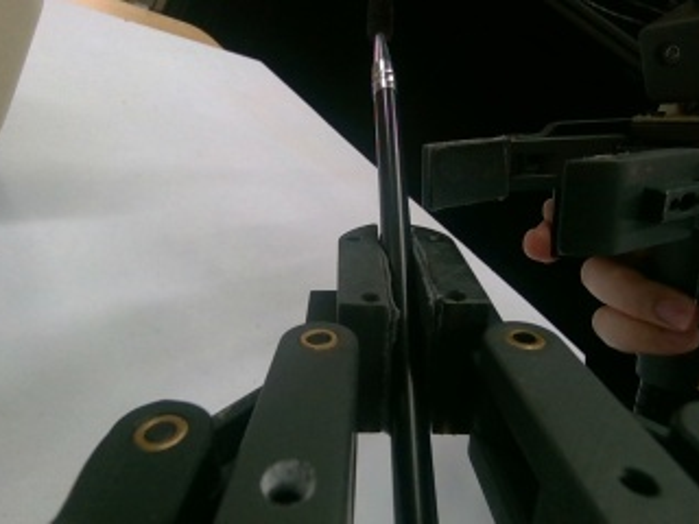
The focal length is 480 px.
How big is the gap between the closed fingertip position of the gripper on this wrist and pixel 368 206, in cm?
31.2

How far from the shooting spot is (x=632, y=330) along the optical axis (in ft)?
0.602

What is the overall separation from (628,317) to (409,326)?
0.137 meters

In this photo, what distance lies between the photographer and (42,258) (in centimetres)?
17.2

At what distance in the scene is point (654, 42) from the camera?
0.187 meters

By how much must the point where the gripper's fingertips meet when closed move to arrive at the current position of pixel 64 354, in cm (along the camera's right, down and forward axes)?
(-10.0, 2.8, 3.9)

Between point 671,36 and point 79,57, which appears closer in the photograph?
point 671,36

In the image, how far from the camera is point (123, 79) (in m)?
0.320

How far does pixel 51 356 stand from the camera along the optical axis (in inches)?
5.79

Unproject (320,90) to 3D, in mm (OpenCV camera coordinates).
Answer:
(-41, -238, 657)

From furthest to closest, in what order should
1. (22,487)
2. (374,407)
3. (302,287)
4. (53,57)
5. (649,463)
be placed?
(53,57) > (302,287) > (22,487) > (374,407) > (649,463)

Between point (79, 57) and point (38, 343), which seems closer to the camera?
point (38, 343)

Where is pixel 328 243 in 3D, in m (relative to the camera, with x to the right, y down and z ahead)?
(-0.014, -0.013, 0.324)

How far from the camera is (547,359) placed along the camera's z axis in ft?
0.229

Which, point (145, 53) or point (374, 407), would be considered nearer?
point (374, 407)

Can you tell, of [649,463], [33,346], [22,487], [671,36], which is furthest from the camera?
[671,36]

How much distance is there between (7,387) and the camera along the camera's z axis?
133mm

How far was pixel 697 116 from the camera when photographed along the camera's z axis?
17.2cm

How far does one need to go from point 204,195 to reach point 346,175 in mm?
197

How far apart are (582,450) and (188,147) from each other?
11.84 inches

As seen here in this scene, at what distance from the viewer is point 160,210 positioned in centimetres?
23.8

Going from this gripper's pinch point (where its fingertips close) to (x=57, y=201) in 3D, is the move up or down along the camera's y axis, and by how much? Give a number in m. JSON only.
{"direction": "up", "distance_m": 0.028}

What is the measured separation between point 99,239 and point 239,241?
0.077 meters

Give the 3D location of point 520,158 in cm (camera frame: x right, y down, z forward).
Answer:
(6.5, -4.0, 18.2)

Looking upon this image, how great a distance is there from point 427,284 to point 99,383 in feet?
0.392

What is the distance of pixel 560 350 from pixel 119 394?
13.6cm

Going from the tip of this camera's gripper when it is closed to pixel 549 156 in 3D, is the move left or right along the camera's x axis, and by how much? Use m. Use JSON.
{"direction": "right", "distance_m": 0.069}
